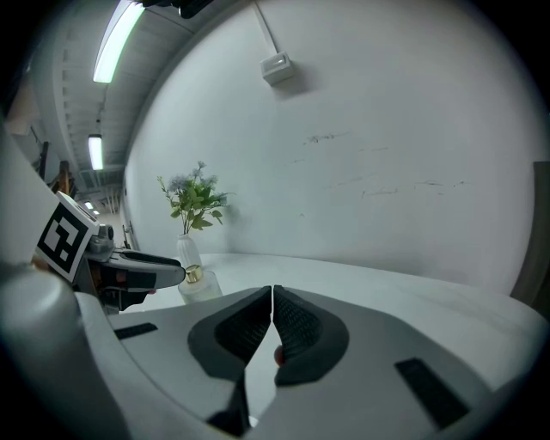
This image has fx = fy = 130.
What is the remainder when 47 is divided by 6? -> Five
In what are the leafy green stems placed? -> In a white vase
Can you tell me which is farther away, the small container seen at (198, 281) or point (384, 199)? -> point (384, 199)
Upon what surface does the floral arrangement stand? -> A white tabletop
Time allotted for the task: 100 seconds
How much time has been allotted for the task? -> The time allotted for the task is 100 seconds.
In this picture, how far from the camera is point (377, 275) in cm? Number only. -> 21.3
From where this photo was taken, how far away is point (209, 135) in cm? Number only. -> 42.3
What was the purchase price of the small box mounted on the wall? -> The price of the wall-mounted box cannot be determined from the photo.
